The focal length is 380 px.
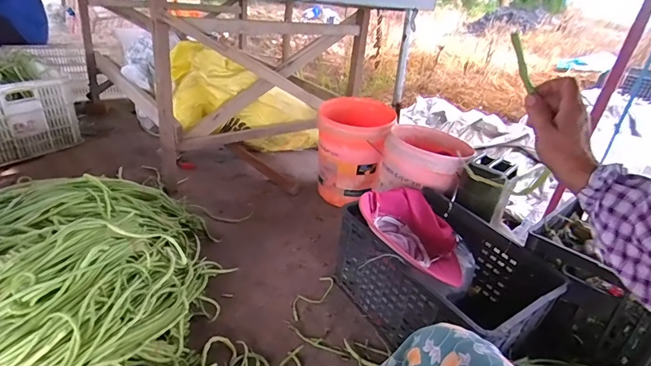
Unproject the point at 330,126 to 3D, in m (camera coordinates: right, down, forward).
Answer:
(0.018, -0.222, 1.493)

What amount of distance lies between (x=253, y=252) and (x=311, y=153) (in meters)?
0.800

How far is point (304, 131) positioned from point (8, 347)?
5.117 ft

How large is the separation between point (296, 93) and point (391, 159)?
0.662 m

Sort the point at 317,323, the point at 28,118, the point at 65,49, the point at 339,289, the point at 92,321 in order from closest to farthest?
1. the point at 92,321
2. the point at 317,323
3. the point at 339,289
4. the point at 28,118
5. the point at 65,49

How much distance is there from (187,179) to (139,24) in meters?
1.321

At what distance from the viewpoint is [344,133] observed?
1485 millimetres

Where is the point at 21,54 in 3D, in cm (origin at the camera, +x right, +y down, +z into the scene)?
(-151.3, -64.1, 192.5)

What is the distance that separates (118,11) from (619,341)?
271.1 cm

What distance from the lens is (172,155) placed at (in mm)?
1506

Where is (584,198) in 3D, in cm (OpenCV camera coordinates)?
(28.1, 1.6, 41.6)

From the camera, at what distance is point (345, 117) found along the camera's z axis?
65.61 inches

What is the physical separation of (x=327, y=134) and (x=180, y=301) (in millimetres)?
869

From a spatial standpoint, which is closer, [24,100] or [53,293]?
[53,293]

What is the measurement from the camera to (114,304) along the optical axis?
0.732m

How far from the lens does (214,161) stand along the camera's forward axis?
192.4 centimetres

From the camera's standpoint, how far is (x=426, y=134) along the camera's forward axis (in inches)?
60.59

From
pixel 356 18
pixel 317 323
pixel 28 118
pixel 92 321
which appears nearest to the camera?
pixel 92 321

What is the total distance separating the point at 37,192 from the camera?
1.013 m

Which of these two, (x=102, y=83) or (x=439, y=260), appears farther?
(x=102, y=83)

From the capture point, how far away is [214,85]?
1.594m

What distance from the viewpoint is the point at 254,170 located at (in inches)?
67.26

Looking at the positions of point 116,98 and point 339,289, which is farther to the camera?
point 116,98
